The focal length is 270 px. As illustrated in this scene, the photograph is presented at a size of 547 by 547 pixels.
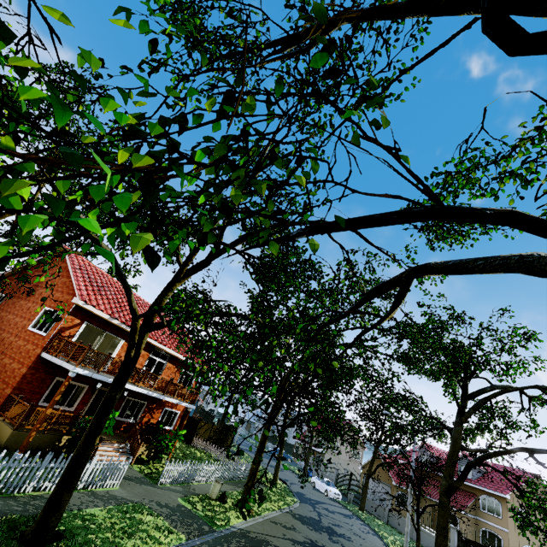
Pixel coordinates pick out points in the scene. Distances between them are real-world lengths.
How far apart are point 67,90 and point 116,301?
840 inches

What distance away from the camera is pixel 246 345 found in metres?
5.10

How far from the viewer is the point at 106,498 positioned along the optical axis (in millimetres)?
11008

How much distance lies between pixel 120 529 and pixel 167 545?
5.66 ft

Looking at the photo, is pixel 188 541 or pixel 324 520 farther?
pixel 324 520

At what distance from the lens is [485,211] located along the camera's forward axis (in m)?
1.93

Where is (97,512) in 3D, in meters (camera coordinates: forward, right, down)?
(9.86, -6.33, 8.61)

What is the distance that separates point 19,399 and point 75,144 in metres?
16.7

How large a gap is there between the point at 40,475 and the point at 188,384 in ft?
47.3

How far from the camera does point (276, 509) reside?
1864 centimetres

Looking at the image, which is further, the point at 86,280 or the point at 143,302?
the point at 143,302

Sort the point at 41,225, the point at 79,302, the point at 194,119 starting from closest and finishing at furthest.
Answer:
1. the point at 194,119
2. the point at 41,225
3. the point at 79,302

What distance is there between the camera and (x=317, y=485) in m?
32.4

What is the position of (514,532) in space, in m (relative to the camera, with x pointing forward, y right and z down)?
(27.98, 24.70, 26.54)

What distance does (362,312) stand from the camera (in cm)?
461

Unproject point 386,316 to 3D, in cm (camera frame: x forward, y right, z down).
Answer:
(440, 182, 69)

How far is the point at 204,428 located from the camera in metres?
28.8

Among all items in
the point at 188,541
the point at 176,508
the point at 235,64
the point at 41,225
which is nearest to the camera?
the point at 41,225

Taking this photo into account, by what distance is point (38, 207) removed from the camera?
8.90ft

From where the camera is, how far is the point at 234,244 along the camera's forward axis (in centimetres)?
1106

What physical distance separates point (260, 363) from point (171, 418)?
21990 millimetres

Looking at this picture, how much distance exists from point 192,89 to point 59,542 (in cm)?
1192

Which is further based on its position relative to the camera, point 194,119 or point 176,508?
point 176,508
